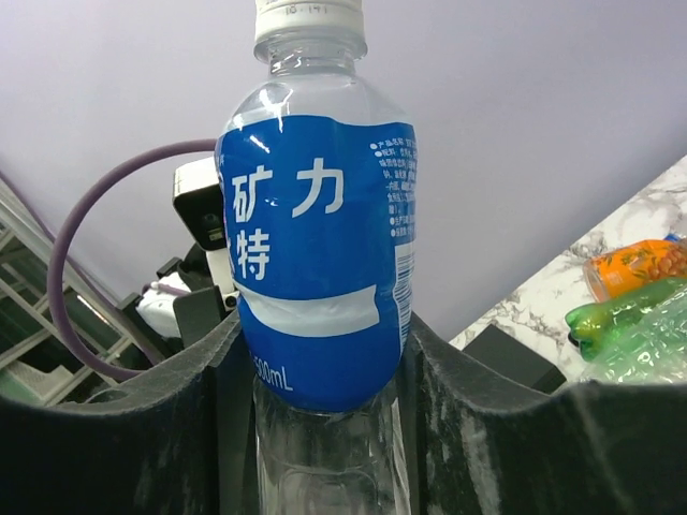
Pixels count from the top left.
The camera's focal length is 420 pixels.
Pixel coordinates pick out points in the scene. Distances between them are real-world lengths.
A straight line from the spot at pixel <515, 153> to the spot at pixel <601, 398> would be 0.717m long.
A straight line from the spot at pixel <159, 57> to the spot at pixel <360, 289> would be 0.676m long.
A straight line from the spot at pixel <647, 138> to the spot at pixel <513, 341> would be 0.428m long.
